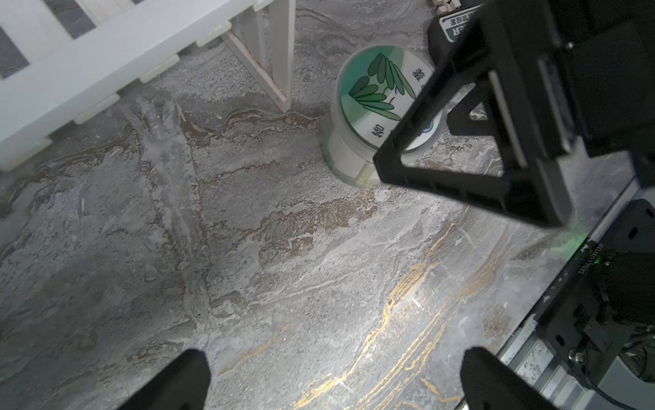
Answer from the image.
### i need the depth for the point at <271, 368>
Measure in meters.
0.233 meters

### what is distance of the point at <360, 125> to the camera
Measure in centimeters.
18.3 centimeters

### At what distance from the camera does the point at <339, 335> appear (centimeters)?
24.4 centimeters

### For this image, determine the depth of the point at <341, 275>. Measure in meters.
0.254 meters

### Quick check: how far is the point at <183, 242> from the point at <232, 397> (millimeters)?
125 millimeters

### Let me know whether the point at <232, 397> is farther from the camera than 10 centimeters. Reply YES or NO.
YES

